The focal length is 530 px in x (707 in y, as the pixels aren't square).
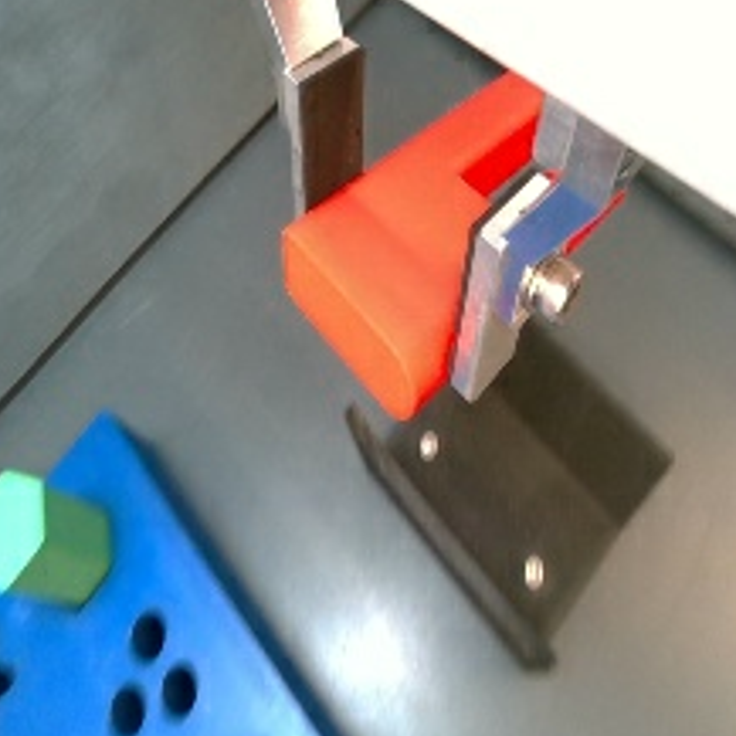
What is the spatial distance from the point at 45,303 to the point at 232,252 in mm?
131

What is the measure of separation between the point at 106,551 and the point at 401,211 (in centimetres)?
20.8

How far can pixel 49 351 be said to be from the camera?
1.218 ft

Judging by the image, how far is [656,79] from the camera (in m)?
0.065

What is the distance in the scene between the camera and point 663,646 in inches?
10.42

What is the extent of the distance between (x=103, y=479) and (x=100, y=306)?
0.442ft

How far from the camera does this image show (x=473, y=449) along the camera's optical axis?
0.304m

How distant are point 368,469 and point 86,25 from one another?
11.17 inches

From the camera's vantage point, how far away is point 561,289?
0.353 feet

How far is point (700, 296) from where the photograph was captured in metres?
0.318

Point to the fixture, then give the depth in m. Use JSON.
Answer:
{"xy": [524, 469], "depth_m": 0.296}

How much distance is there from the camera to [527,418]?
0.301 metres

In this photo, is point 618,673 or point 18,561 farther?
point 618,673

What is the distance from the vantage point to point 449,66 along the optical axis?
401mm

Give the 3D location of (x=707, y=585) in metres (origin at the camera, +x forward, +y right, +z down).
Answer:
(0.270, 0.175, 0.084)

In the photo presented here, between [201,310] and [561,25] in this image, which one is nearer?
[561,25]

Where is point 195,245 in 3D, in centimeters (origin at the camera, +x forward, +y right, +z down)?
(38.6, -12.6, -6.6)

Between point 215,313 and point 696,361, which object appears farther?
point 215,313
